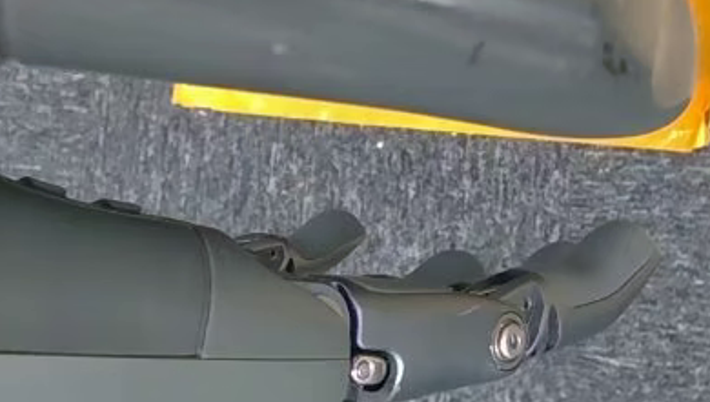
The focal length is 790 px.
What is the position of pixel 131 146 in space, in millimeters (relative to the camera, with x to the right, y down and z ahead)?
(-228, -59, 839)

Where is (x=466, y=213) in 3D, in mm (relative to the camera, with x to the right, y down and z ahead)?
(103, 11, 709)

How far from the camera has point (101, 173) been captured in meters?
0.854

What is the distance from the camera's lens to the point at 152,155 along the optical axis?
831mm

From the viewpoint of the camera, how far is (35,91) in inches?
34.72

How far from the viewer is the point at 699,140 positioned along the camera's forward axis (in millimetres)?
628

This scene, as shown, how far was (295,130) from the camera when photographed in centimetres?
77.0

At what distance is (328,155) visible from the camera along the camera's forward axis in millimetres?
757

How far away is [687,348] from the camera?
0.641m

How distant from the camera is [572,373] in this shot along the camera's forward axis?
67.9cm

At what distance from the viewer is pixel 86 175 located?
0.862 metres

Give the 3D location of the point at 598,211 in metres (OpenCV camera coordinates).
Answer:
(0.211, 0.009, 0.666)
